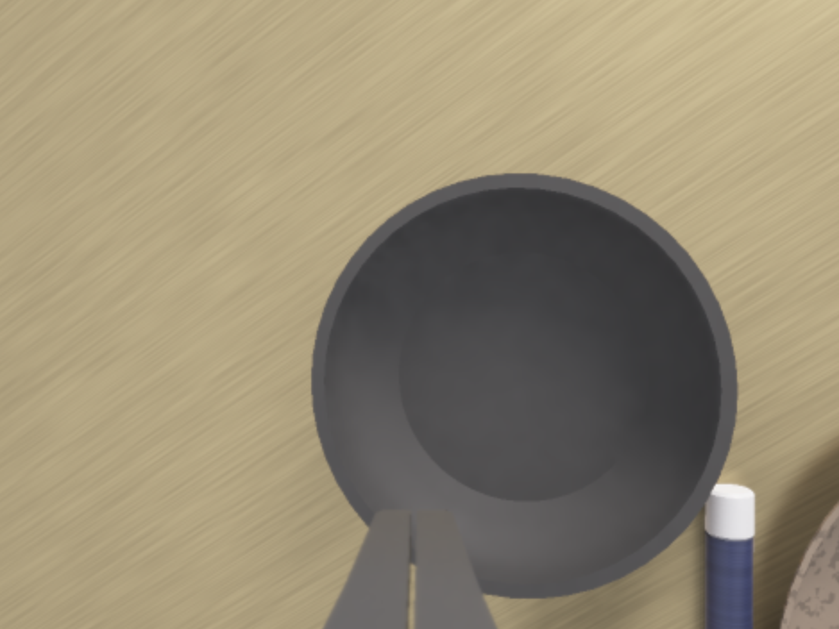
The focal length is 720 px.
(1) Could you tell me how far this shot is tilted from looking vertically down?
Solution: ~13 deg
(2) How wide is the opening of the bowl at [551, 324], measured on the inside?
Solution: ~117 mm
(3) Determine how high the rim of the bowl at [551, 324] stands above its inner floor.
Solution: ~24 mm
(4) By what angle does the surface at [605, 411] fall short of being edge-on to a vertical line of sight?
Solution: ~90 deg
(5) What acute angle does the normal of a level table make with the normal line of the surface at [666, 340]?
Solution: ~35 deg
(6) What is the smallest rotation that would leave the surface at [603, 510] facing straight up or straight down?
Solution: ~37 deg
